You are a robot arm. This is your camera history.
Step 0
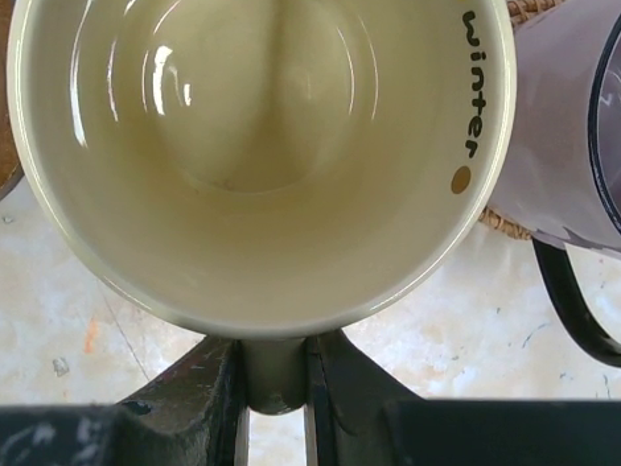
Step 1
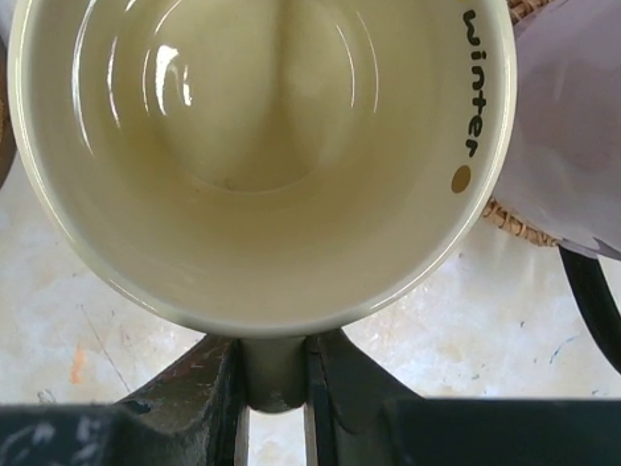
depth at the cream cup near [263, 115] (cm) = 14.0
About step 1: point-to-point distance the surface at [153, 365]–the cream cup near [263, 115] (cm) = 10.6
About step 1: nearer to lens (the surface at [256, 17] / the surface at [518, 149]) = surface at [256, 17]
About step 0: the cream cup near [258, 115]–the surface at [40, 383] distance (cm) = 14.5
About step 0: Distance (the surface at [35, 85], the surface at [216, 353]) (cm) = 5.8
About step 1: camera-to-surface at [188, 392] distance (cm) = 8.0
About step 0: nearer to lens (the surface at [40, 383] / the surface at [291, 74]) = surface at [291, 74]
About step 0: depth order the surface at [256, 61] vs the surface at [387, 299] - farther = surface at [256, 61]
